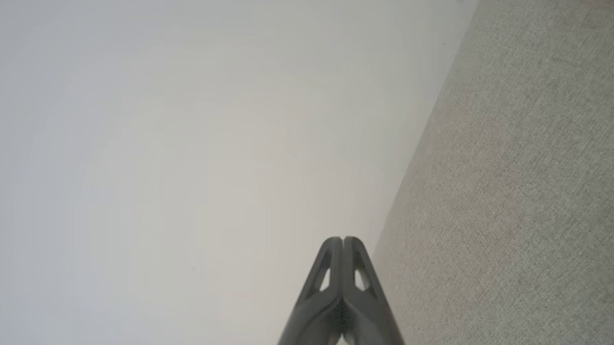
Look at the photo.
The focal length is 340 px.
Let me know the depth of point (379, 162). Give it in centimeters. Around 65.4 centimeters.
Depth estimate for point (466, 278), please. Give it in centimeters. Around 22.8 centimeters.
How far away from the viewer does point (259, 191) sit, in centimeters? Around 69.5 centimeters.
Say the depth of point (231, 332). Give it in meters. Around 0.886 meters.
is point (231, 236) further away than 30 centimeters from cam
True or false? True.
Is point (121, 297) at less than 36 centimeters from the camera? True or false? False.
